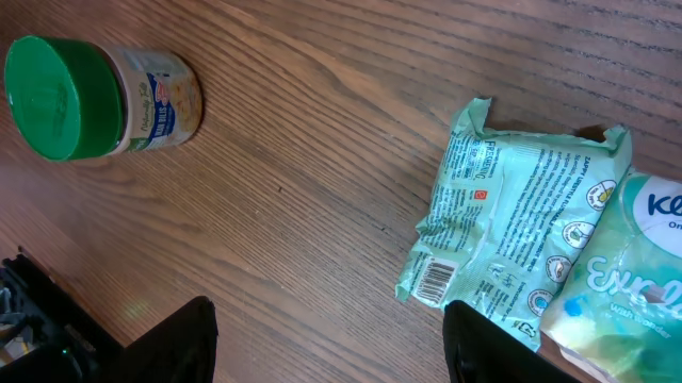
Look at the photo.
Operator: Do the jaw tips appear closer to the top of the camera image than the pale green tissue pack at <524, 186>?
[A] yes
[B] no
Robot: [B] no
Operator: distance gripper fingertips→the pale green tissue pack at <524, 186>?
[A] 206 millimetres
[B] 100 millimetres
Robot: [B] 100 millimetres
